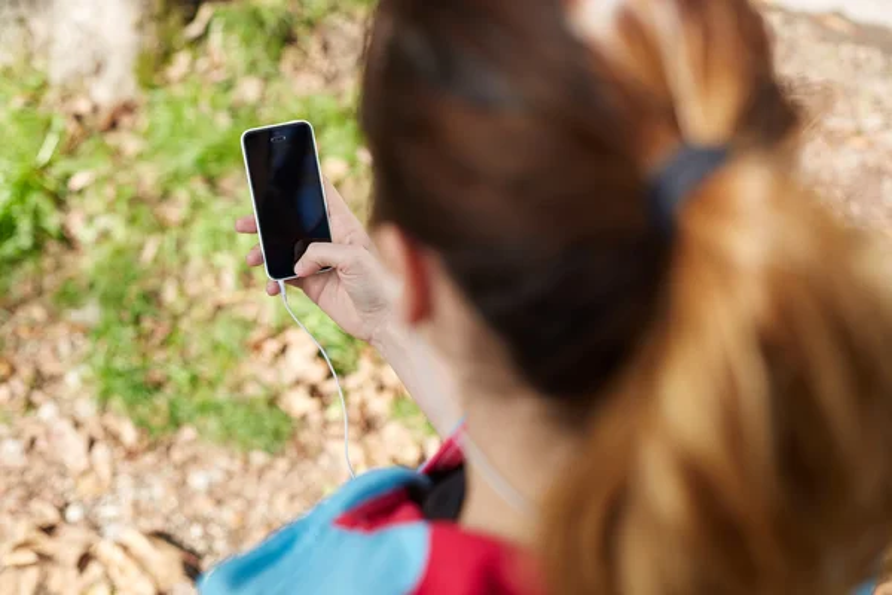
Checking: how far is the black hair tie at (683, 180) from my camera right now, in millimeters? 550 mm
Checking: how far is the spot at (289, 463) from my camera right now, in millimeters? 1077 mm
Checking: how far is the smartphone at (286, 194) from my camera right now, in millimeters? 962 mm
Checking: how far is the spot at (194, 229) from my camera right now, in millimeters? 1192 mm
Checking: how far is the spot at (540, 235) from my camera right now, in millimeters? 559 mm
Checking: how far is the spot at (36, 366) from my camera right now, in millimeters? 1100 mm
